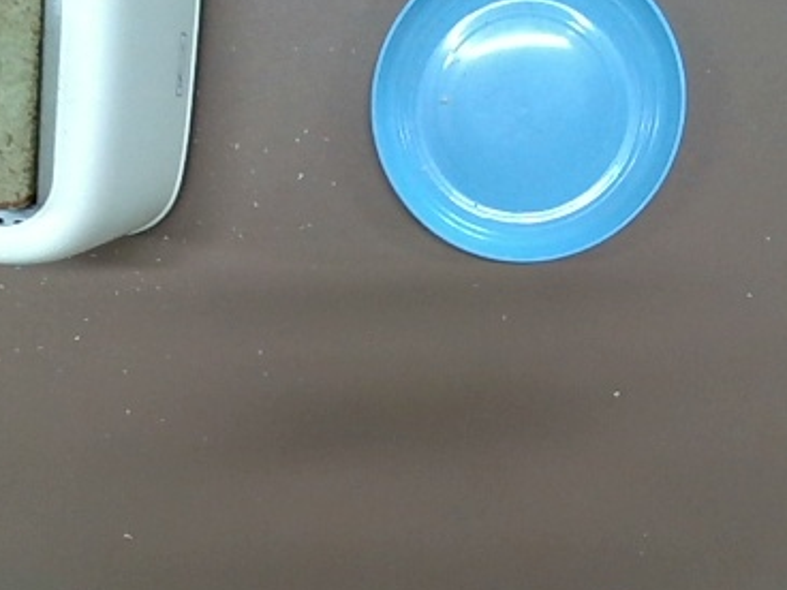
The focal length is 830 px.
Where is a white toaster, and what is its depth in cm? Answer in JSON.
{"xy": [118, 16], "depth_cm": 39.9}
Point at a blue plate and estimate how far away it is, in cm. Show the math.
Location: (529, 99)
Edges: (371, 101), (687, 101)
Size in pixels = 687 - 371 = 316 px
True size ≈ 19.8 cm
Distance = focal length * true size / size in pixels = 830 * 19.8 / 316 = 52.0 cm
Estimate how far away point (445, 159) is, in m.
0.549
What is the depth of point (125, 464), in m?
0.614
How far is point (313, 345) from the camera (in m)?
0.590
